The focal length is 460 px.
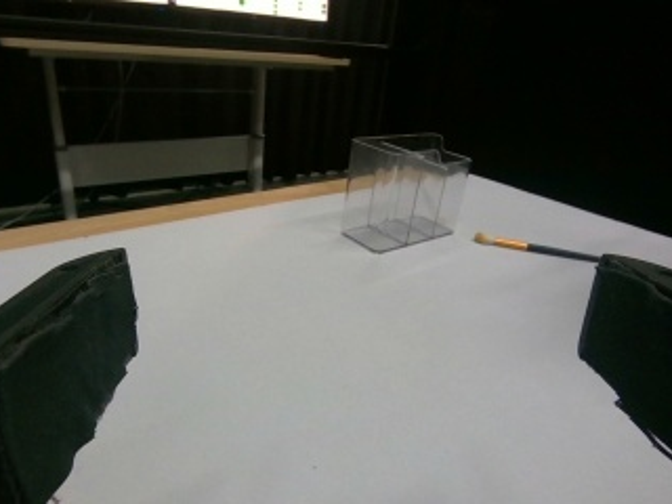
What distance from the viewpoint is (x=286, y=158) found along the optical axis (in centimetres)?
258.1

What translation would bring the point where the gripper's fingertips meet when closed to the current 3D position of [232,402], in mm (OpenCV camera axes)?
(-63, 78, 143)

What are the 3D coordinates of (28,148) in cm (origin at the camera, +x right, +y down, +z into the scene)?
(-133.8, -45.2, 190.6)

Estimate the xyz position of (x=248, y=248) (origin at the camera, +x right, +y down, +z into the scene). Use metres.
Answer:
(-0.085, -0.003, 0.439)

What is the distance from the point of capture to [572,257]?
0.502 m

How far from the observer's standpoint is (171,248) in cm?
42.1

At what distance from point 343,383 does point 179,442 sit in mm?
101

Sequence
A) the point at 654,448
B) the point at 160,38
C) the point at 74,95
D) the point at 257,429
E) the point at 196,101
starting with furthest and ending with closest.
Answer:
1. the point at 196,101
2. the point at 74,95
3. the point at 160,38
4. the point at 654,448
5. the point at 257,429

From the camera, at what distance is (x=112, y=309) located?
79mm

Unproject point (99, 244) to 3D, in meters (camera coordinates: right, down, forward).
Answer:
(-0.219, -0.007, 0.410)

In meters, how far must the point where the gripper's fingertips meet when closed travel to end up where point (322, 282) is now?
0.283

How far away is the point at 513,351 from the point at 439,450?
0.395 feet

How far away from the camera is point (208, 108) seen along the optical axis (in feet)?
7.321

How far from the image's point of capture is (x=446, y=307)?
0.380 metres

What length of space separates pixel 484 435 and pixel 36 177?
2.275m

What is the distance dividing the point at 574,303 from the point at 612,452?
0.175 metres

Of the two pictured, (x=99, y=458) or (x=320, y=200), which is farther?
(x=320, y=200)

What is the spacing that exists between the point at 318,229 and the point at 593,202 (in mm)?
578

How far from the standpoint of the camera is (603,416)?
0.283 meters

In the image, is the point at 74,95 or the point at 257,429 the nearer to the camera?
the point at 257,429

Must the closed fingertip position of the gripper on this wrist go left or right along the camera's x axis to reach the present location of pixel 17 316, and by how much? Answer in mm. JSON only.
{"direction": "left", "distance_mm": 48}

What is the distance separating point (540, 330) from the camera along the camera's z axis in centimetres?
36.4

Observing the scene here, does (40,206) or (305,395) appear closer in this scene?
(305,395)

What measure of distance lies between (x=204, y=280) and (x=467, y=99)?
871mm

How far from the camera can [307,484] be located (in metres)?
0.216

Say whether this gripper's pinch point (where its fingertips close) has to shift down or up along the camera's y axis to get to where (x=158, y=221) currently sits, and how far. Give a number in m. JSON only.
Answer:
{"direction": "up", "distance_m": 0.043}

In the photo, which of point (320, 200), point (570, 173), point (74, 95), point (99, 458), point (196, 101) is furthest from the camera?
point (196, 101)
